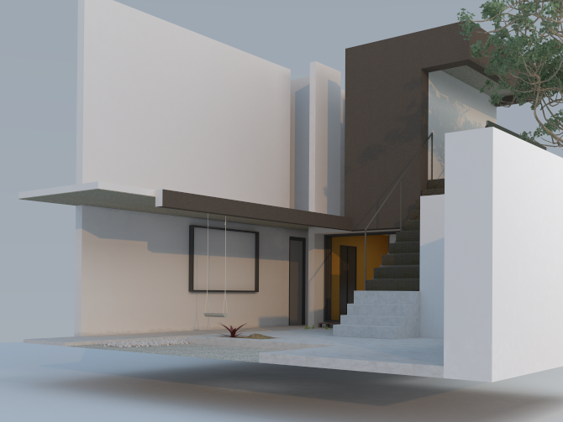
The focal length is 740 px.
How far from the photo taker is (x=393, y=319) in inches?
445

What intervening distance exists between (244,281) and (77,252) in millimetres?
4084

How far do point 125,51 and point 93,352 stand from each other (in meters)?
7.35

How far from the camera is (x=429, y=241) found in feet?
38.3

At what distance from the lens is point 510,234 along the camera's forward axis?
7.15m

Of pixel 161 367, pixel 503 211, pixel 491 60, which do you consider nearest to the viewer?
pixel 503 211

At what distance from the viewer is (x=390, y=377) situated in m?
12.4

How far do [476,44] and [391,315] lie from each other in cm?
509

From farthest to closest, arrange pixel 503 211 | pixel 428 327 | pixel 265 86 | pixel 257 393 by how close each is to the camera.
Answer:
pixel 265 86 → pixel 428 327 → pixel 257 393 → pixel 503 211

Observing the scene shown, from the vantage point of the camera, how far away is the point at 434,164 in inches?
581

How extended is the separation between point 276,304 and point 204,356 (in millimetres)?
7108

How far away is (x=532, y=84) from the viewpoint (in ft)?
39.2

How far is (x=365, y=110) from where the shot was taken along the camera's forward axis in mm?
15224

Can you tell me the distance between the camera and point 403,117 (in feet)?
48.1

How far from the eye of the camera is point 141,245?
1339 centimetres

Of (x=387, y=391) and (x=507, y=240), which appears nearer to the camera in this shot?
(x=507, y=240)

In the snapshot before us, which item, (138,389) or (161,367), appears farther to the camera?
(161,367)

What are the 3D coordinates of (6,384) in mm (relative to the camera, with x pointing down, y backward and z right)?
(2666, -11261, -4227)

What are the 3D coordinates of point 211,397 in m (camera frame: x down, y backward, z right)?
(2.56, -10.02, -0.97)

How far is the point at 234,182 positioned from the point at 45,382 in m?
5.77

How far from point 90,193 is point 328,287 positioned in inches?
271

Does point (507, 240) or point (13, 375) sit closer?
point (507, 240)

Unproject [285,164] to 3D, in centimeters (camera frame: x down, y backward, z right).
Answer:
(-104, -1681, 9)
